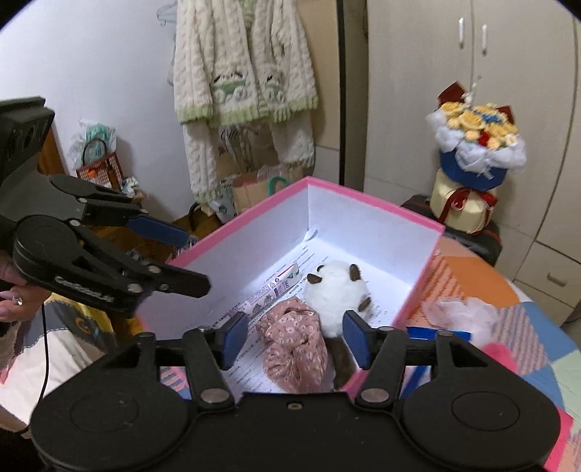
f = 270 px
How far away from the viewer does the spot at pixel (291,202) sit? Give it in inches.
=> The camera is 14.8 in from the spot at pixel (291,202).
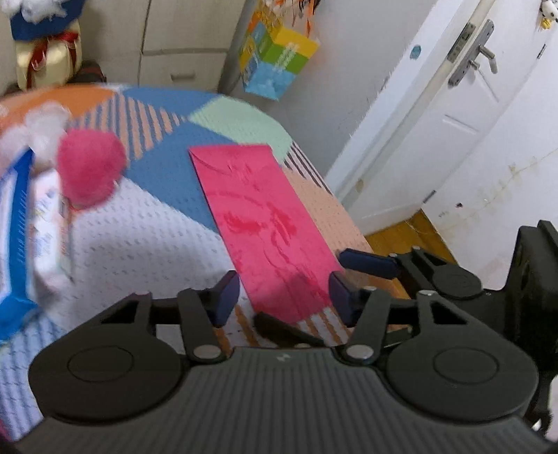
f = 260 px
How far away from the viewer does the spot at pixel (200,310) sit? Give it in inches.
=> The camera is 3.3 in from the spot at pixel (200,310).
